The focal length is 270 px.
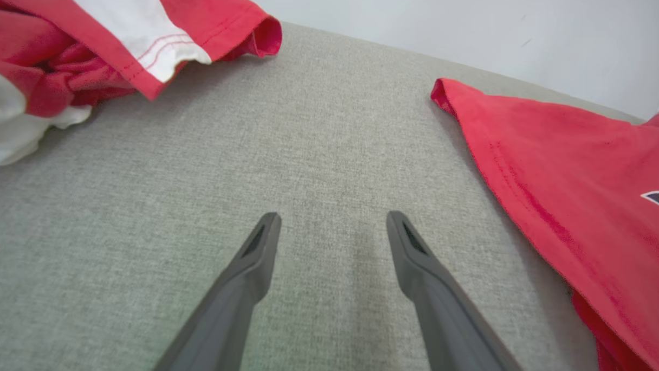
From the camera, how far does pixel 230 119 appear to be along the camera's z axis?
0.490ft

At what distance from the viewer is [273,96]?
16.9 cm

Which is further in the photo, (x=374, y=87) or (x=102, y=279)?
(x=374, y=87)

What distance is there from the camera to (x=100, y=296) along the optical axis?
0.089 metres

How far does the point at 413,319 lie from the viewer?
101mm

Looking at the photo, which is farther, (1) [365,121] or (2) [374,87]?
(2) [374,87]

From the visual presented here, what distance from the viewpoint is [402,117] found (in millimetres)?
176

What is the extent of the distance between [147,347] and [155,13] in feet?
0.490

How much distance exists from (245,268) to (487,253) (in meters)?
0.106

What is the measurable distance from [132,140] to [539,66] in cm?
62.9

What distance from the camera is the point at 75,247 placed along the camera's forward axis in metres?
0.096

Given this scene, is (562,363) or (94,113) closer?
(562,363)

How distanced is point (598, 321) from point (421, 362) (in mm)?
80

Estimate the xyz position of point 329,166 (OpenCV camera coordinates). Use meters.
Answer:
(0.000, -0.010, 0.139)

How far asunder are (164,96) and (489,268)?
0.193 meters

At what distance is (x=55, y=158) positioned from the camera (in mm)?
117

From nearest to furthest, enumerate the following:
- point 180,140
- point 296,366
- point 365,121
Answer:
point 296,366, point 180,140, point 365,121

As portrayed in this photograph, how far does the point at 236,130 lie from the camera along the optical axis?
0.145m

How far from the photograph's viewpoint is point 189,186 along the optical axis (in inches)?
4.69

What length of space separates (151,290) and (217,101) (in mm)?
109

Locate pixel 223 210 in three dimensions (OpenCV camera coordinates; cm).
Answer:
(-4.6, 1.1, 11.5)

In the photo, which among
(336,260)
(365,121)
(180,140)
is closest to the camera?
(336,260)

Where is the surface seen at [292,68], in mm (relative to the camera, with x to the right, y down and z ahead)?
(-28, -88, 198)
